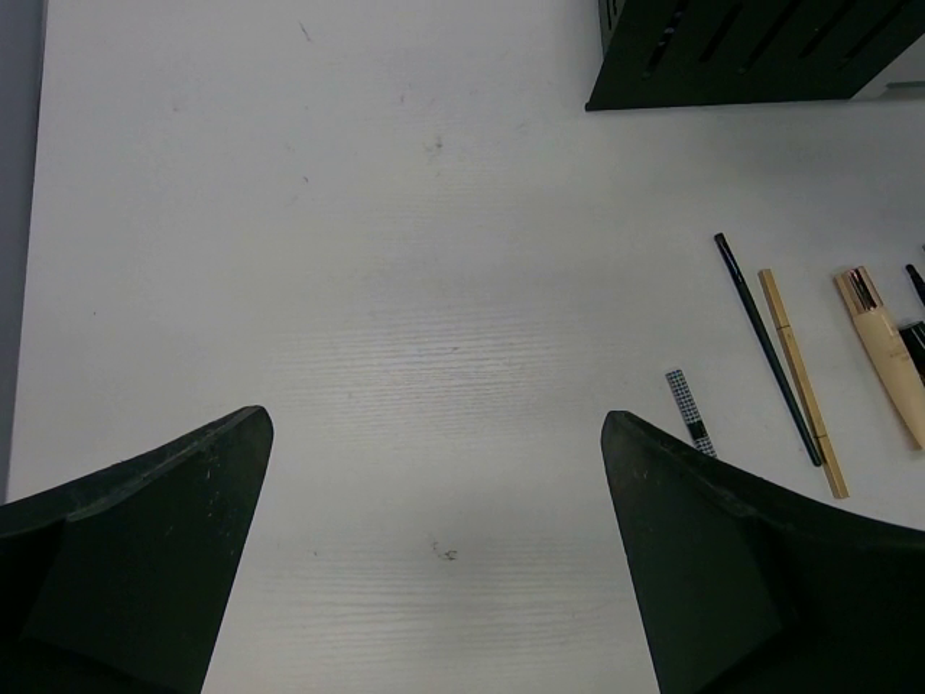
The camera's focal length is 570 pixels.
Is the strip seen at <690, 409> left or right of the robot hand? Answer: right
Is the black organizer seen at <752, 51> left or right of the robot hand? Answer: right
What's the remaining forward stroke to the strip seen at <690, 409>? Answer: about 12.1 centimetres
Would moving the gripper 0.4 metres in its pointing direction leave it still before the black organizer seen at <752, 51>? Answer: no
